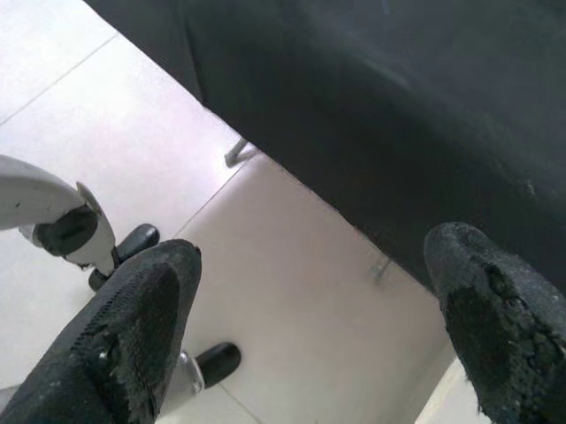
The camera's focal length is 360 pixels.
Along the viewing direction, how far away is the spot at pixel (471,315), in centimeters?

about 7.5 cm

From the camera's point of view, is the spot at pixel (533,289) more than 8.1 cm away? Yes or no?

no

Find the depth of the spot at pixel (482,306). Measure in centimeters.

about 7.2 cm

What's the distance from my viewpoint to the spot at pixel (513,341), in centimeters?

about 6.4 cm

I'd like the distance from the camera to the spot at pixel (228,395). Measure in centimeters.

about 70.1 cm

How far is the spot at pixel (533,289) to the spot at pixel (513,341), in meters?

about 0.010 m

